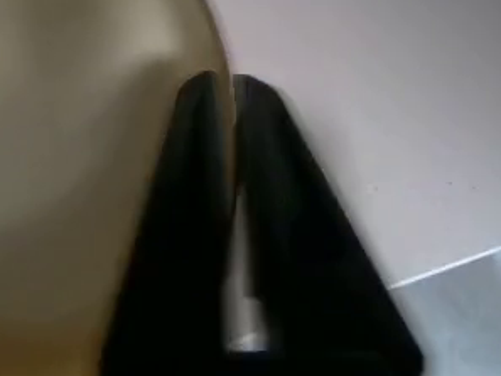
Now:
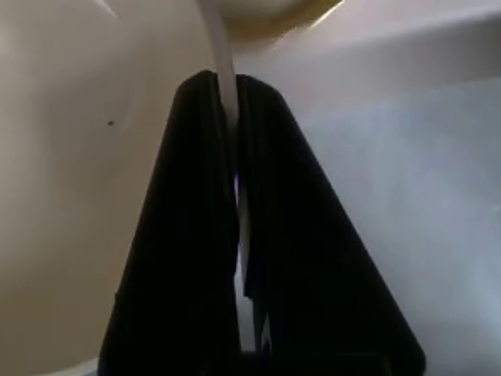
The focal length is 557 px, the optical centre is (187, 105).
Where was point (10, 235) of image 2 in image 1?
out of view
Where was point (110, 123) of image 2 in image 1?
out of view
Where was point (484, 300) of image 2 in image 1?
out of view
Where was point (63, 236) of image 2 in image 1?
out of view
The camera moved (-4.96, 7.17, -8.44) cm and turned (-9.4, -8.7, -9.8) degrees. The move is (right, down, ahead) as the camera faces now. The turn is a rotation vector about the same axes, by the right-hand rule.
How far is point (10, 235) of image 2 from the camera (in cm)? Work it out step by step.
Match in image 1: out of view, so can't triangulate
Depth ≈ 18.2 cm
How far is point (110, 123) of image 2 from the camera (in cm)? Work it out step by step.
Match in image 1: out of view, so can't triangulate
Depth ≈ 18.0 cm
